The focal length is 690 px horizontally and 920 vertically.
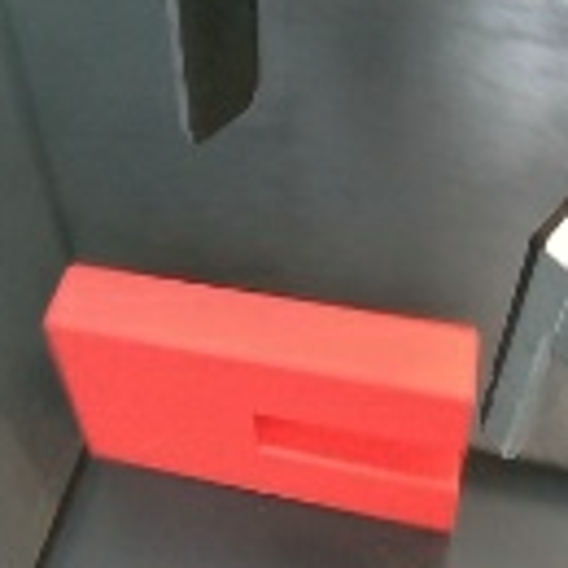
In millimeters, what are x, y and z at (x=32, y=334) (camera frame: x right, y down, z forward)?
(-101, 16, 279)

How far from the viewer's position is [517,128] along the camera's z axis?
0.866ft

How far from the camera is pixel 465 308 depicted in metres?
0.27

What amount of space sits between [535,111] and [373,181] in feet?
0.21

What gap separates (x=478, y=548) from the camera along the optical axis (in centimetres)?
25.2

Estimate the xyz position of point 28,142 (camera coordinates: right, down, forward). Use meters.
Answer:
(-0.110, -0.045, 0.304)

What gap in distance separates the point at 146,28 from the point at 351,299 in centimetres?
12.2

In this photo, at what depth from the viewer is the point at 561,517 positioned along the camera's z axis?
0.26 metres

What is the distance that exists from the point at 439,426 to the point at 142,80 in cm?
16.6

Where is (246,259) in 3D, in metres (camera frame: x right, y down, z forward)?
(-0.015, -0.007, 0.286)

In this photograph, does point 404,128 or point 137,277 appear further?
point 404,128

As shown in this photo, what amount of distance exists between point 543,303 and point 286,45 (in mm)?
190

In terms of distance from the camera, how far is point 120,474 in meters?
0.28

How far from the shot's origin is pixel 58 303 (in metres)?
0.25

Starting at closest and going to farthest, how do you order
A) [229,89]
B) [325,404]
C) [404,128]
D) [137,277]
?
[229,89] → [325,404] → [137,277] → [404,128]

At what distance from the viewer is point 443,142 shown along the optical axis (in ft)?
0.89

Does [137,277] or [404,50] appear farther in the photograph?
[404,50]

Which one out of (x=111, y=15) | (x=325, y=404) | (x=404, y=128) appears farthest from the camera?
(x=111, y=15)

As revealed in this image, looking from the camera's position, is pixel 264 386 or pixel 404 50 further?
pixel 404 50

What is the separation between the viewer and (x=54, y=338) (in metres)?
0.25

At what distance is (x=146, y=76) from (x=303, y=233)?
84mm

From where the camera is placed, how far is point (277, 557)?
25.6 cm

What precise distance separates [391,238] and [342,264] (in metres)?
0.02
